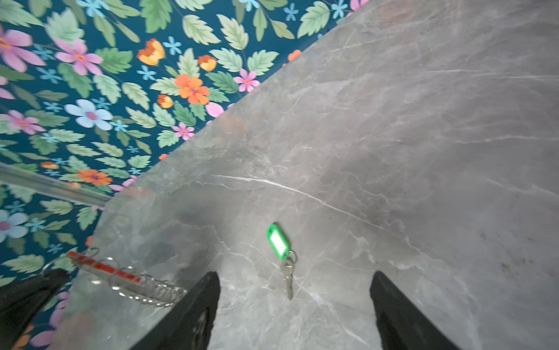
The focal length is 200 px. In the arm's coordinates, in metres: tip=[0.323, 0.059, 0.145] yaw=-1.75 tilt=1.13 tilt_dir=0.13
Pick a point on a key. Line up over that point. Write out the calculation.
Key: at (280, 245)
Where the gripper would land: (364, 295)
Error right in the image ≈ -0.095 m
Error up in the image ≈ 0.053 m
Image right, in the arm's axes = (cos(yaw), sin(yaw)) = (cos(-1.75), sin(-1.75)) = (-0.178, -0.984)
Image up, in the arm's axes = (-sin(yaw), cos(yaw)) = (0.984, -0.178)
Move = error right * image right + error up * image up = -0.095 * (-0.178, -0.984) + 0.053 * (0.984, -0.178) = (0.069, 0.084) m
Goal = tip + move = (0.323, 0.059) + (0.069, 0.084) = (0.392, 0.143) m
Length of the move = sqrt(0.069^2 + 0.084^2) = 0.109 m
Lined up before moving (within 0.02 m)? 0.109 >= 0.02, so no
